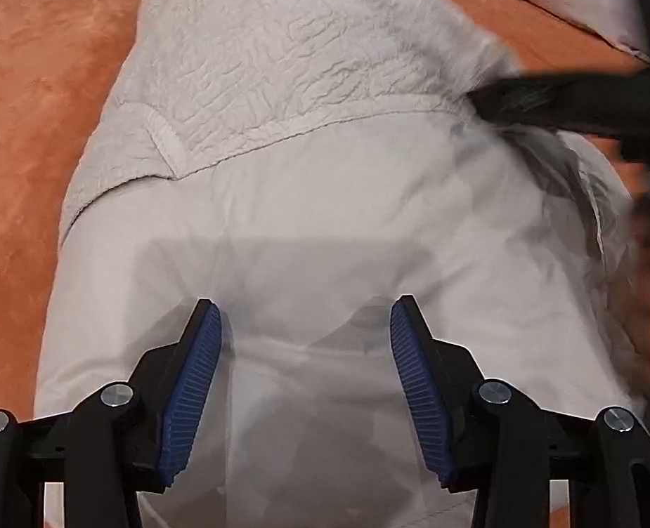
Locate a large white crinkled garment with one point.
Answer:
[306, 124]

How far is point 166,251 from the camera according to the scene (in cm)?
11.7

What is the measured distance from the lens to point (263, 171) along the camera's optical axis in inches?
5.25

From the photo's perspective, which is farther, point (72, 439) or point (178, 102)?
point (178, 102)

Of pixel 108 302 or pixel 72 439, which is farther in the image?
pixel 108 302

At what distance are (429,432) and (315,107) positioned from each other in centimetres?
11.1

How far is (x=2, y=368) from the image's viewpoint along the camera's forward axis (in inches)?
6.38

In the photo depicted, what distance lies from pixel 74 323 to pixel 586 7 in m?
1.01

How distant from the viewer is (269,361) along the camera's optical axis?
4.43 inches

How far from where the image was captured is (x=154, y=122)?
13.7cm

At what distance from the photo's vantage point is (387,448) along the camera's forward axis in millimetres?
106

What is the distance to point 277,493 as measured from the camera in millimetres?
98

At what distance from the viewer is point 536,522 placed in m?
0.05

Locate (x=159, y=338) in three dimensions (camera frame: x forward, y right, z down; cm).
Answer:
(10.7, -4.3, 2.0)

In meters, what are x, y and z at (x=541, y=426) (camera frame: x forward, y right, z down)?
(0.068, 0.039, 0.030)

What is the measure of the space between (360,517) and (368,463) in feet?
0.05

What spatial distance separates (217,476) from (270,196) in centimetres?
8.2

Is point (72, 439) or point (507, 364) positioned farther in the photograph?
point (507, 364)
